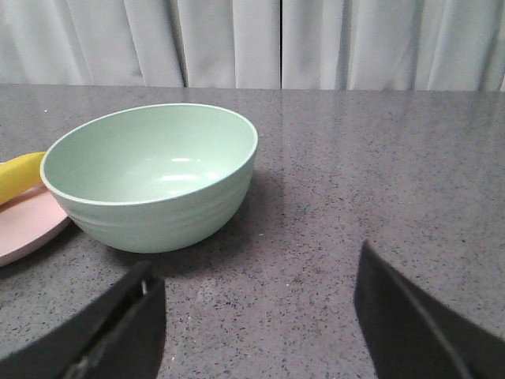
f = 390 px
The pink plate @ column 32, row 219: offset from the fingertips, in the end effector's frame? Left 24.7 centimetres; down 12.3 centimetres; forward 29.4 centimetres.
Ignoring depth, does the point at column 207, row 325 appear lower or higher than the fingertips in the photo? Lower.
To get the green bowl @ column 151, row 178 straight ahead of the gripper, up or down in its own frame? Down.
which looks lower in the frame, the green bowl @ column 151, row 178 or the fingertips The fingertips.
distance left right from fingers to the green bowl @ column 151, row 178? Left 12.2 centimetres.
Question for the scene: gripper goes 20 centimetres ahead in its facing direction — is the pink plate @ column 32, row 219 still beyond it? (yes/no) Yes.
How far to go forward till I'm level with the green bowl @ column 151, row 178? ~33.4 centimetres.
